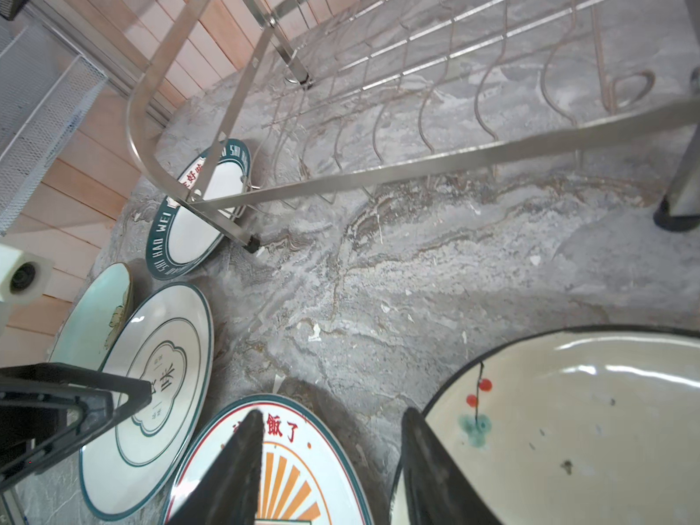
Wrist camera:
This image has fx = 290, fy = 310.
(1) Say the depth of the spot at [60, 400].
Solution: Depth: 152 mm.
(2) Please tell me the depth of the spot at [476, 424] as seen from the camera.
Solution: Roughly 158 mm.
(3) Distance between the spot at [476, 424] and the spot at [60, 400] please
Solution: Close to 223 mm.
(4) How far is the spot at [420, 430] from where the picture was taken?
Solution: I'd estimate 83 mm.
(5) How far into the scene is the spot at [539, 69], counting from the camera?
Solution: That's 230 mm.
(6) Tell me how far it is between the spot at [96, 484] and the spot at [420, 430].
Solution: Close to 351 mm.
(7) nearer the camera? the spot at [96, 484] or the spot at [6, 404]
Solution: That's the spot at [6, 404].
